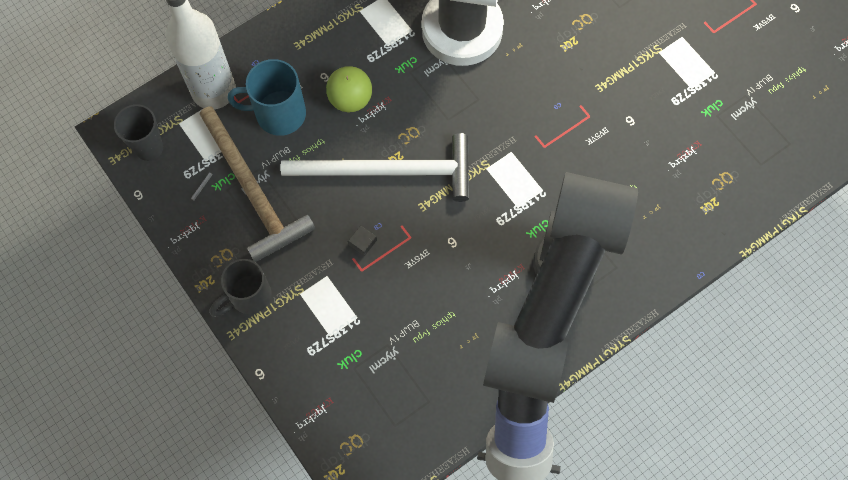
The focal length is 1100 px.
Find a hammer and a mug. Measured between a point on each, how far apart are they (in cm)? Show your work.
Hammer: at (393, 167), depth ~ 179.1 cm
Mug: at (243, 288), depth ~ 174.6 cm
Difference in the image plane ~ 30.5 cm
Depth difference = 179.1 - 174.6 = 4.5 cm
Total distance = sqrt(difference in the image plane**2 + depth difference**2) = sqrt(30.5**2 + 4.5**2) = 30.8 cm
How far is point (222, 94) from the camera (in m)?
1.824
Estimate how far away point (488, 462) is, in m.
1.351
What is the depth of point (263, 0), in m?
2.698
